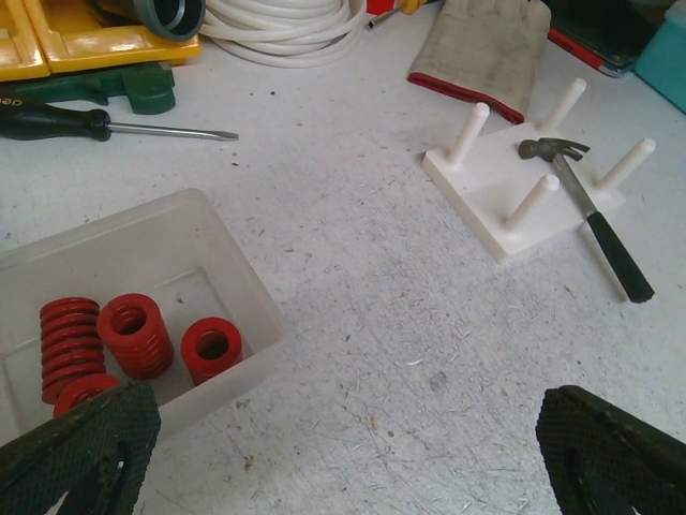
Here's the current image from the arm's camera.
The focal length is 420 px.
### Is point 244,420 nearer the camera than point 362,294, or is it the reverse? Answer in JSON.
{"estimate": "point 244,420"}

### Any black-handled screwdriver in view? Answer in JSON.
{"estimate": true}

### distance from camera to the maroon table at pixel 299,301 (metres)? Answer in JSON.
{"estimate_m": null}

